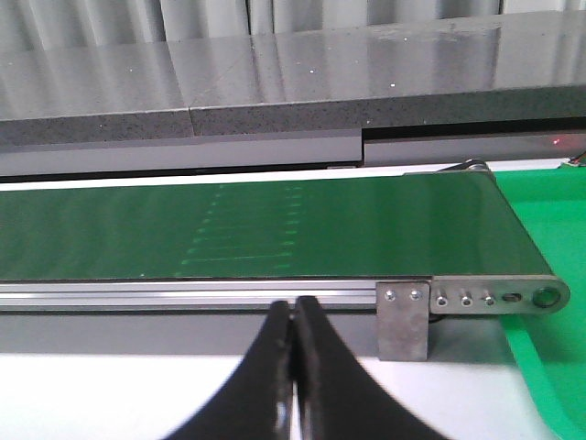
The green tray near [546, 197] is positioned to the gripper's right.
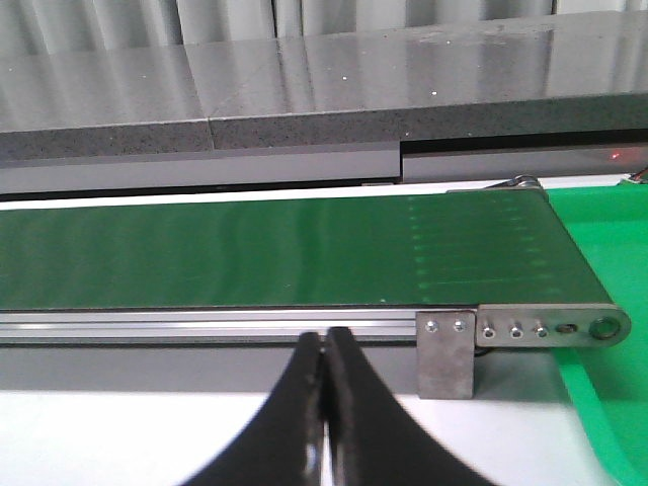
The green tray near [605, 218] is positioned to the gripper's right.
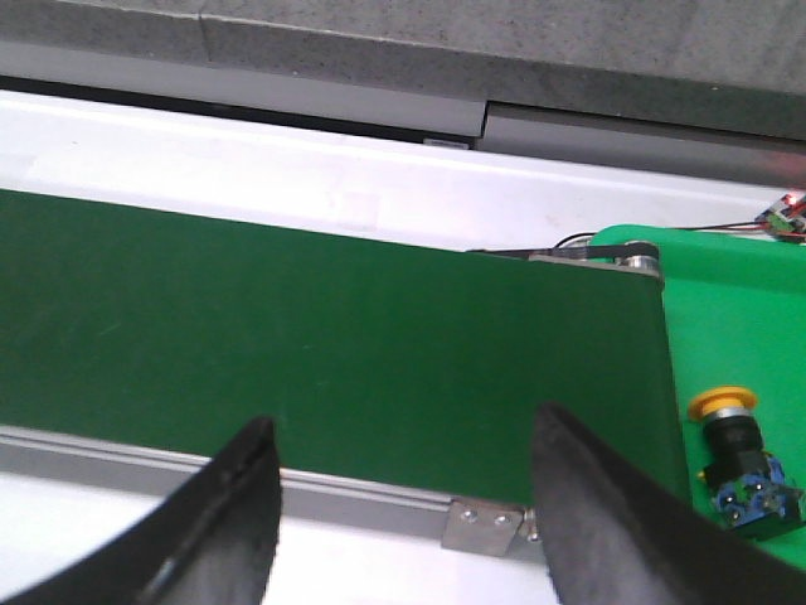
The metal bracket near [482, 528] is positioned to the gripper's right.
